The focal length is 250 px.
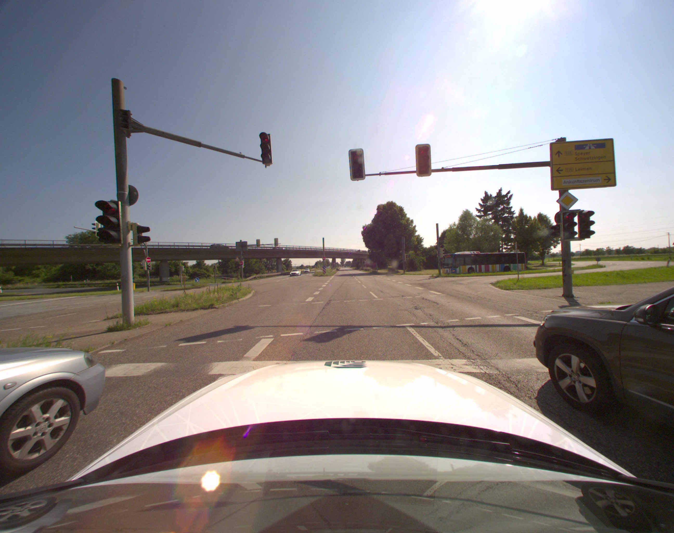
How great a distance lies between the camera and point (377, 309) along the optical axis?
890 centimetres

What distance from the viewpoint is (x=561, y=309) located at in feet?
10.1

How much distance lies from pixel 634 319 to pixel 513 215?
64.6 metres

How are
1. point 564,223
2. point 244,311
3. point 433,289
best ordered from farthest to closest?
point 433,289 > point 564,223 > point 244,311

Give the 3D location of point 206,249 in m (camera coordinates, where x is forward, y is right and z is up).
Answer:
(51.57, -27.64, 3.16)

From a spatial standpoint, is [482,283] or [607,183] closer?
[607,183]

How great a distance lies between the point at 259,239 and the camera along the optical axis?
42.2 m

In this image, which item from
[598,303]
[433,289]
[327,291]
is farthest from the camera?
[327,291]

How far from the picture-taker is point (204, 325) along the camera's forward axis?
692cm

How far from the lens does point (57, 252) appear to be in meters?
37.1

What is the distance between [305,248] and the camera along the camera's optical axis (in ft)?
246

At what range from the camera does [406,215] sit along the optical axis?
51931 millimetres

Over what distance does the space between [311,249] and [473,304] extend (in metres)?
69.0

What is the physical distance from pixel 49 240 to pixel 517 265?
6591 centimetres

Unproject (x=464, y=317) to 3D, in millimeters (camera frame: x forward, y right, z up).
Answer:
(7252, 3532, -1474)

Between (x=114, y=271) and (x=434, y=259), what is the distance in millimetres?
90041

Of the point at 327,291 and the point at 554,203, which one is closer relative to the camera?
the point at 554,203

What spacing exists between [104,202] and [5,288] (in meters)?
70.8

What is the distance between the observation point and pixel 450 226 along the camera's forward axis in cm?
4843

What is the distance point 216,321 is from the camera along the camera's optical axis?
24.3ft

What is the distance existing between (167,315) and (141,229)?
3.17 meters

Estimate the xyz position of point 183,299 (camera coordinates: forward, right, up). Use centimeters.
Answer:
(1054, -661, -141)

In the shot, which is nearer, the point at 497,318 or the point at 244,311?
the point at 497,318
